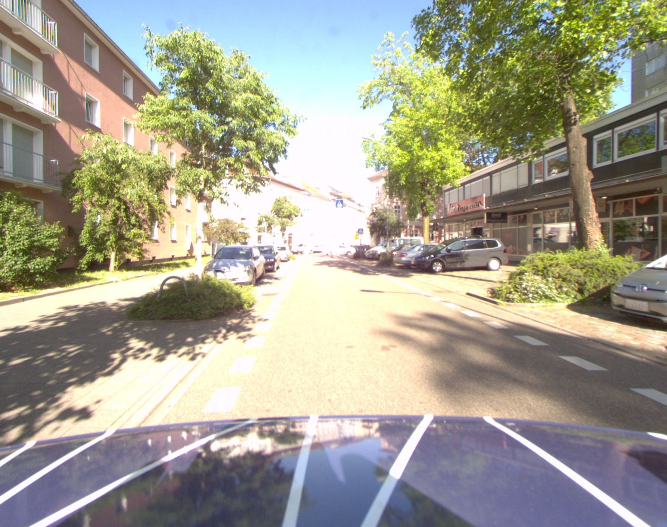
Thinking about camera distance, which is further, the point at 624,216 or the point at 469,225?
the point at 469,225

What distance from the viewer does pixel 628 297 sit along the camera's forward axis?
6630 mm

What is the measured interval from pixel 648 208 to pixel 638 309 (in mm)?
11734

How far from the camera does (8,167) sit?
11398 mm

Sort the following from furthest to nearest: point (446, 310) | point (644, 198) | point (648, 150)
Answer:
point (648, 150)
point (644, 198)
point (446, 310)

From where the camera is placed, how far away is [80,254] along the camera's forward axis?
14.5 metres

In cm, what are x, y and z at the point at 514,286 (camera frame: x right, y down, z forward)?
(491, 62, 963)

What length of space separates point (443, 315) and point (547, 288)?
109 inches

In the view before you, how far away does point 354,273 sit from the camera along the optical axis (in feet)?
57.7

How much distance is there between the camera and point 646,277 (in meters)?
6.83

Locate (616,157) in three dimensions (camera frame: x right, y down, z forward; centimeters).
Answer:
(1282, -486, 1598)

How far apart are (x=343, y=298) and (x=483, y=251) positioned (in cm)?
1035

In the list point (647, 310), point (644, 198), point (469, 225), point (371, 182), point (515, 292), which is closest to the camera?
point (647, 310)

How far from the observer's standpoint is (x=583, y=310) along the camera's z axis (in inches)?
324

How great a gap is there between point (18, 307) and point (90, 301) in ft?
5.02

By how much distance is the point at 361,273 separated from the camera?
58.1 feet

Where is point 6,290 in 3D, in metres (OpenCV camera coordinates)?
(-9.69, 0.80, 9.51)

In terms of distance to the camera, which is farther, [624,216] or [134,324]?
[624,216]

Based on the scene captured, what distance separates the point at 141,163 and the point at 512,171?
23.9 m

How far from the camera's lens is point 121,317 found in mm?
7414

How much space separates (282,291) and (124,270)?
1002 centimetres

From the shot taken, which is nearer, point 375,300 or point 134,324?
point 134,324

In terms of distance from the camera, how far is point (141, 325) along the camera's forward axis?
6.65m
